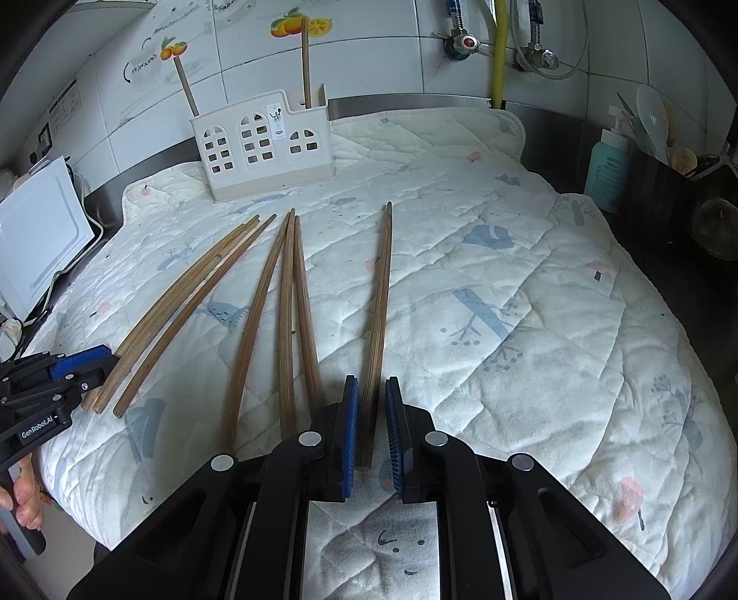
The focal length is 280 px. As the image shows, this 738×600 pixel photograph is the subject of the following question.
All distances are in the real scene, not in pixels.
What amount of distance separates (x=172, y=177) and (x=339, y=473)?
1.886 ft

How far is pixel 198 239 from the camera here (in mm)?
274

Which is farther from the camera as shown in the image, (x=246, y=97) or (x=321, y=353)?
(x=246, y=97)

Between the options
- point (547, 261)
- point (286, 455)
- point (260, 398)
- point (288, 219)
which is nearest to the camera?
point (286, 455)

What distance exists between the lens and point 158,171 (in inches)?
15.59

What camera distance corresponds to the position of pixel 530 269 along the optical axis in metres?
0.179

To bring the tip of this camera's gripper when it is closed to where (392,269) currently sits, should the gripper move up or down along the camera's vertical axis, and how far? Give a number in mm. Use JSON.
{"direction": "up", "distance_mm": 67}

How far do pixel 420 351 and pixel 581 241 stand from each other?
0.652 feet

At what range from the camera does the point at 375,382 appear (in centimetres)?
12.9

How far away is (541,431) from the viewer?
10.0 cm

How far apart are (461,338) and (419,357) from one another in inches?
1.01

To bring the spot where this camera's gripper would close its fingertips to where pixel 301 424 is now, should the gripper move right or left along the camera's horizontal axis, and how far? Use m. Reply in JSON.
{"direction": "left", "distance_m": 0.031}

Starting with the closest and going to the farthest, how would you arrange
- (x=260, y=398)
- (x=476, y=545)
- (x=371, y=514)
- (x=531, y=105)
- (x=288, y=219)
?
(x=476, y=545) → (x=371, y=514) → (x=260, y=398) → (x=288, y=219) → (x=531, y=105)

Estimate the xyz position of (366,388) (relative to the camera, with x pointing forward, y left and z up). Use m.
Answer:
(0.128, 0.001, -0.034)

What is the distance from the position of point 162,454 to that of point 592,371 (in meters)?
0.230

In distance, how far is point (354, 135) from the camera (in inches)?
14.75

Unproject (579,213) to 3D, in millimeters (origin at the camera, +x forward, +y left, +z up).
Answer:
(225, -223, 107)

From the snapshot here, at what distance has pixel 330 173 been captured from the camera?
1.181 ft

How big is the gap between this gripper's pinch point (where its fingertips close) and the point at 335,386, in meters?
0.017

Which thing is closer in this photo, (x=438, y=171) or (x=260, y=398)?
(x=260, y=398)

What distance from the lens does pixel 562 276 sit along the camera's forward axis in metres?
0.171

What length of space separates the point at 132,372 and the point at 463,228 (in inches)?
11.20

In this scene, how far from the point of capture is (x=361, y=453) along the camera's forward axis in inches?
4.21

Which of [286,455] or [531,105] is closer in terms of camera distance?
[286,455]

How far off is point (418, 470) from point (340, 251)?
17.8 centimetres

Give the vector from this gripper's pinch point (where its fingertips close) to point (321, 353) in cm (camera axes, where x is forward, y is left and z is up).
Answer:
(1.7, 2.5, 1.6)

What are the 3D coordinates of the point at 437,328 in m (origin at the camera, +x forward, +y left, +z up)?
(0.149, -0.037, -0.008)
